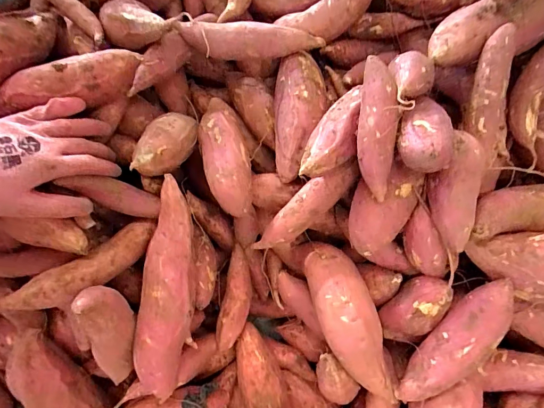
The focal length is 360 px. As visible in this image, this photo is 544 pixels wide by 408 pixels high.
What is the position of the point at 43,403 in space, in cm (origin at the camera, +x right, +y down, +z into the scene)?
(-25.3, 22.1, 40.4)

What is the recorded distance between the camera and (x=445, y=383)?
375 millimetres

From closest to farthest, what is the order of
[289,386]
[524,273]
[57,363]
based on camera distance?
[524,273]
[57,363]
[289,386]

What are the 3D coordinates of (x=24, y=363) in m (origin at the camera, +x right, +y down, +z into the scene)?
(-0.268, 0.172, 0.395)

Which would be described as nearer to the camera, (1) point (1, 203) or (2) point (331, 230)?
(1) point (1, 203)

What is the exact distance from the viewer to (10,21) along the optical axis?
385 mm

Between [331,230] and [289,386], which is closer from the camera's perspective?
[331,230]

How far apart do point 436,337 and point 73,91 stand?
0.463m

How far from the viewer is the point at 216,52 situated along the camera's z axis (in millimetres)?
438

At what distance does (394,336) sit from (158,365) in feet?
0.895

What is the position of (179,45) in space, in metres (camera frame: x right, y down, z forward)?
(-0.116, -0.200, 0.460)

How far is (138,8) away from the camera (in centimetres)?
42.0

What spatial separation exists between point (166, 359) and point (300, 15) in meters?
0.428

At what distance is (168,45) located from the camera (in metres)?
0.457

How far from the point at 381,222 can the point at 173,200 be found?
21.9 centimetres

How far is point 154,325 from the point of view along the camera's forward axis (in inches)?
14.95

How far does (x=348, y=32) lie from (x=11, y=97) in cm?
39.4

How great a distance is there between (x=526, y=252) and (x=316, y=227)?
218 mm

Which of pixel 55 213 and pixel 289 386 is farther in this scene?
pixel 289 386

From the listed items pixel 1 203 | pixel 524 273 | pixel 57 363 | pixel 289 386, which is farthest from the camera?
pixel 289 386

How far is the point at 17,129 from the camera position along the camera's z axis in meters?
0.349

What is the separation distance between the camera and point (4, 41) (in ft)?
1.234

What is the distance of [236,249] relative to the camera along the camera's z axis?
0.459 m
